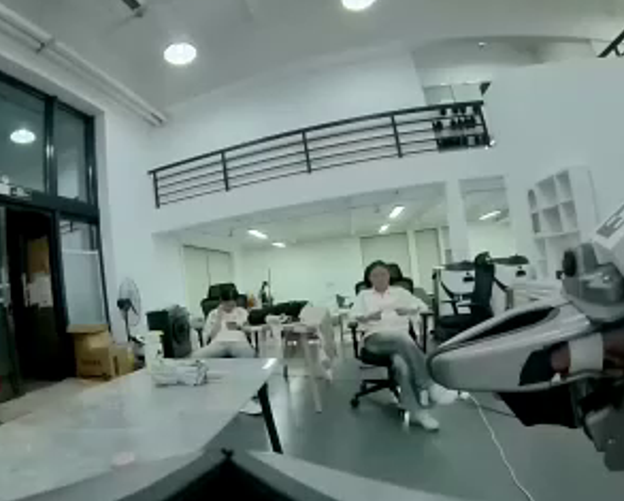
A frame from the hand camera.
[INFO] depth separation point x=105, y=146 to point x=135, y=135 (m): 0.90
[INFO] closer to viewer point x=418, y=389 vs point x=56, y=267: point x=418, y=389
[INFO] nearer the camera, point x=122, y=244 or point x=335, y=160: point x=122, y=244
